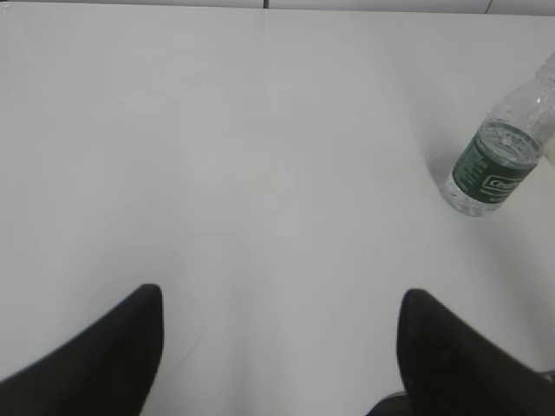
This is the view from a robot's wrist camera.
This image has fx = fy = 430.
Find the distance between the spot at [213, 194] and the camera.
0.427 metres
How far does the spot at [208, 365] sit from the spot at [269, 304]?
0.068 metres
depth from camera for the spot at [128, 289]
0.356 metres
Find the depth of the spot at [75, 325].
0.333 metres
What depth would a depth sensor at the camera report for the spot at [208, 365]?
0.324 metres
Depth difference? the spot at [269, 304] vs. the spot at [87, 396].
0.284 metres
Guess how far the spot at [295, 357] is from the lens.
0.334 metres
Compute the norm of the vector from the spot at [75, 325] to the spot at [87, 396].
0.294 metres
